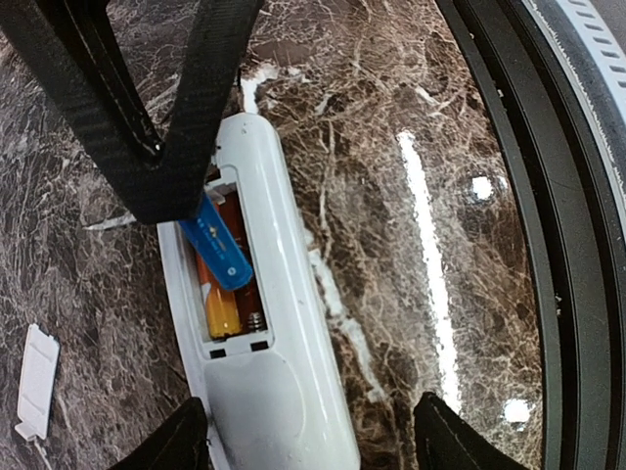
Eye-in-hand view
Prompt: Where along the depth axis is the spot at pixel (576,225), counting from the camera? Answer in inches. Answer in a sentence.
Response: Measured from the camera, the spot at pixel (576,225) is 4.2 inches away.

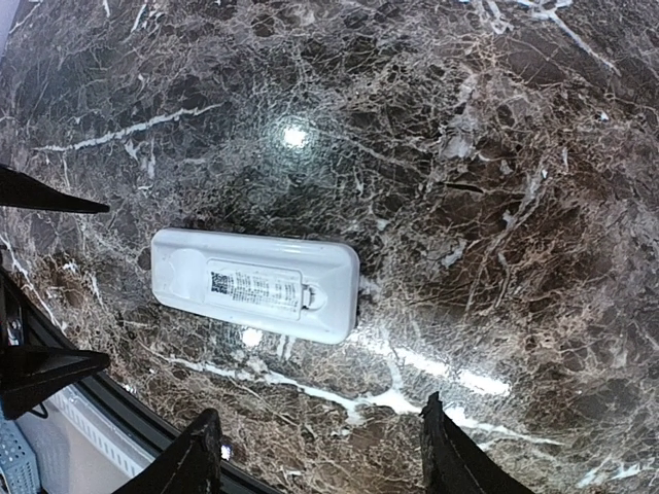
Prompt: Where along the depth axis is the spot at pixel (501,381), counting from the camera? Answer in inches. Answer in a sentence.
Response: Measured from the camera, the spot at pixel (501,381) is 6.0 inches away.

